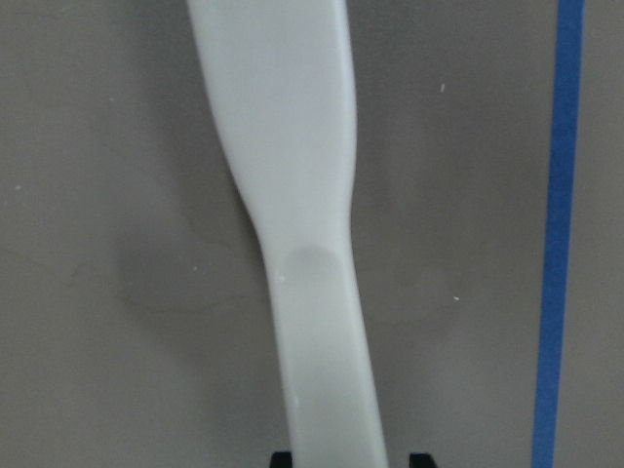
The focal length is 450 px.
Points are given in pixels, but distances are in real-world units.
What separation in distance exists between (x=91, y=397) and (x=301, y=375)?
4.09 inches

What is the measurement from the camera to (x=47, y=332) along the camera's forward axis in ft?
0.582

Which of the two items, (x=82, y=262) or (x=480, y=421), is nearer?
(x=82, y=262)

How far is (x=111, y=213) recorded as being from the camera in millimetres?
169

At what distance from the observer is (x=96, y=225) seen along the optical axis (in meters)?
0.170

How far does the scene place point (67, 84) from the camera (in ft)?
0.525

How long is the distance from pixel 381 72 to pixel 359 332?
94mm

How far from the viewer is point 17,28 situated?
6.13 inches

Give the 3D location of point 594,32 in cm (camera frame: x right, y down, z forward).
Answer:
(10.3, -7.4, 16.5)

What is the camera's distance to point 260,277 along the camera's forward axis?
6.96 inches

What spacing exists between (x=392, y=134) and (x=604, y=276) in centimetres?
10.6

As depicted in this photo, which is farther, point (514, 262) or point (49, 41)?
point (514, 262)

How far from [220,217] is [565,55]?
142 millimetres

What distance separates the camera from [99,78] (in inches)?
6.30

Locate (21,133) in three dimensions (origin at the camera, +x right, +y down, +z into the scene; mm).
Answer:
(-105, -36, 162)

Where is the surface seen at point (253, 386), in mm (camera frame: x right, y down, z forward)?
(-25, 63, 186)

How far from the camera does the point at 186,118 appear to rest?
164 millimetres

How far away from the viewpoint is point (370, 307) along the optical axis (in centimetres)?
18.1

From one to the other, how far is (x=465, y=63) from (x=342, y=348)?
4.41 inches

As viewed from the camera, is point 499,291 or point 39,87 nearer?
point 39,87

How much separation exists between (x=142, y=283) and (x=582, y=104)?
181 millimetres
